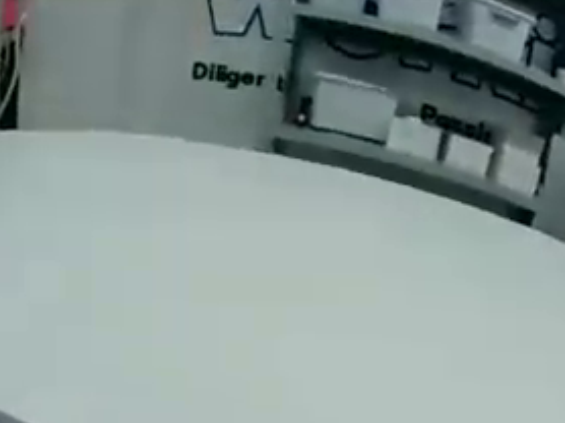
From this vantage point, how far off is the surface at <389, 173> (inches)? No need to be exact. 89 in, roughly.
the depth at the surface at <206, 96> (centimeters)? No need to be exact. I'd estimate 248 cm.
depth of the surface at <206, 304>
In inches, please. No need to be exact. Somewhere near 9 in.
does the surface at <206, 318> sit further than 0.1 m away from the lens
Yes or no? Yes
